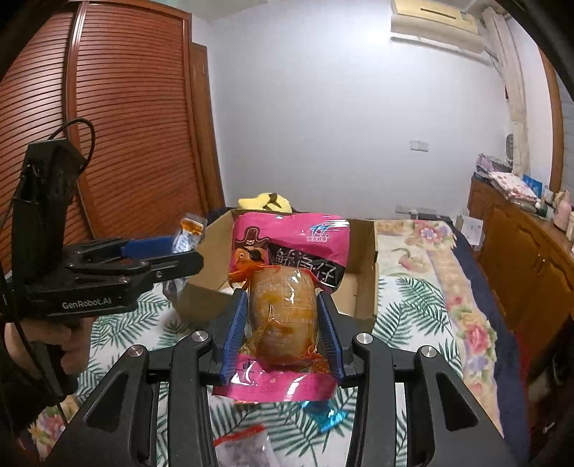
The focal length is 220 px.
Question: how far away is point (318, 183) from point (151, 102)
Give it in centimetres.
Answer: 161.2

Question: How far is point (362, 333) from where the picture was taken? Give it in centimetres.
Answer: 7.8

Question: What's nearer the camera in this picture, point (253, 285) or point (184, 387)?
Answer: point (184, 387)

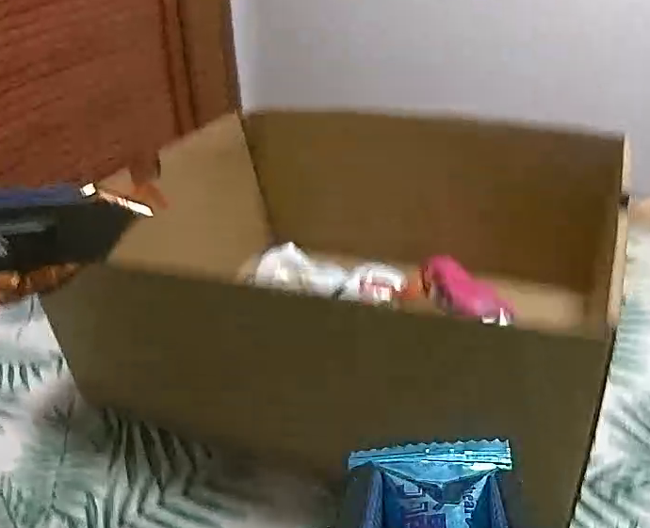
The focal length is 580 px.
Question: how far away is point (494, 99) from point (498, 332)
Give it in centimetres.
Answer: 195.3

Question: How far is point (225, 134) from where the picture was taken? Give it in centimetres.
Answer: 46.2

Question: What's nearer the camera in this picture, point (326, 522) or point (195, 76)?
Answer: point (326, 522)

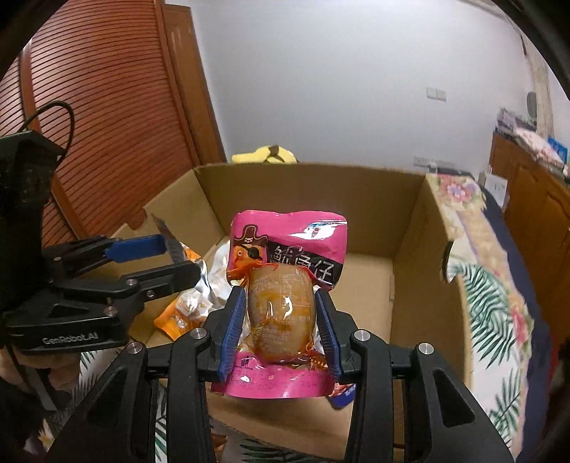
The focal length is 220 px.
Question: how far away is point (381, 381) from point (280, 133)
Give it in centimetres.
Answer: 202.8

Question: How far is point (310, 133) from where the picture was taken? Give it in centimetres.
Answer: 174.3

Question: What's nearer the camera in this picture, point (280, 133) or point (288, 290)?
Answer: point (288, 290)

